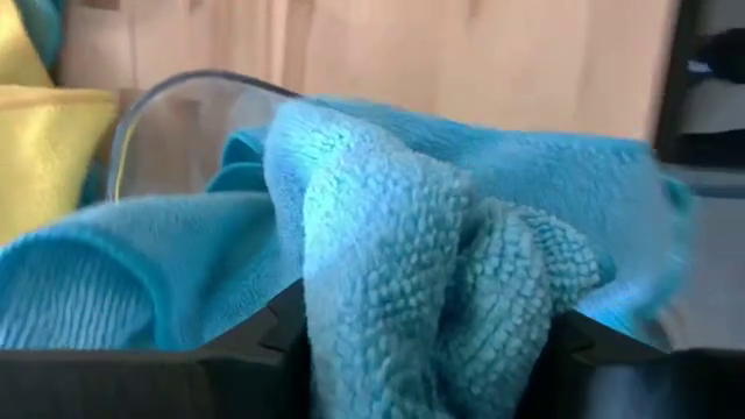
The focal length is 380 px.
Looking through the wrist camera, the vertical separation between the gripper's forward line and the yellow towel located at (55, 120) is 1.5 inches up.
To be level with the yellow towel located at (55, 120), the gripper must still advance 2.5 inches.
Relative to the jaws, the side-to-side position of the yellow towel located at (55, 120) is 5.7 inches to the left.
